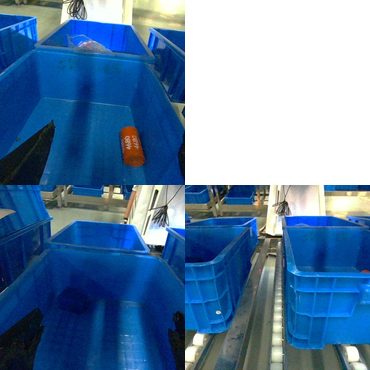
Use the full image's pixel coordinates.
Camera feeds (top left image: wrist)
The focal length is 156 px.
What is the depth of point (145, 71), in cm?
39.8
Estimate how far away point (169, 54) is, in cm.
58.4
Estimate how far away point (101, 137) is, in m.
0.398
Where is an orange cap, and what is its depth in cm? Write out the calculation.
Location: (132, 145)
Edge pixels: (129, 126), (134, 166)
Span in pixels = √((134 − 129)² + (166 − 126)²) = 40 px
True span ≈ 8.8 cm
Depth = focal length × true span / span in pixels = 156 × 8.8 / 40 = 34.3 cm
